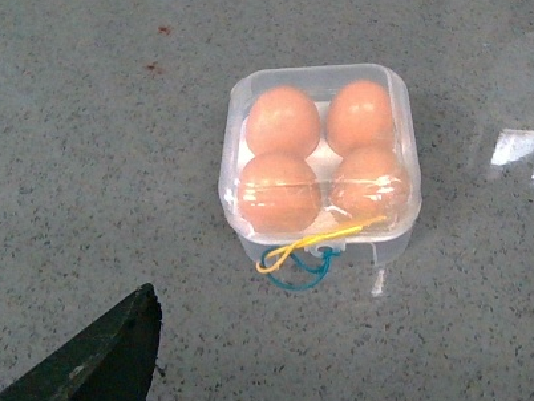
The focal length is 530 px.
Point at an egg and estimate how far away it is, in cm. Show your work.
Location: (282, 124)
Endpoints: (247, 118), (321, 123)
Apparent size = √((321 - 247)² + (123 - 118)²) = 74 px
Real size ≈ 3.9 cm
Distance = focal length × real size / apparent size = 530 × 3.9 / 74 = 27.9 cm
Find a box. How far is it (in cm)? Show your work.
Location: (379, 205)
Endpoints: (222, 164), (417, 164)
Apparent size = 417 - 222 = 195 px
Real size ≈ 9.6 cm
Distance = focal length × real size / apparent size = 530 × 9.6 / 195 = 26.1 cm
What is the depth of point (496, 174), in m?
0.327
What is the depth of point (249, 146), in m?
0.271
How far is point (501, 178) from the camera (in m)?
0.325
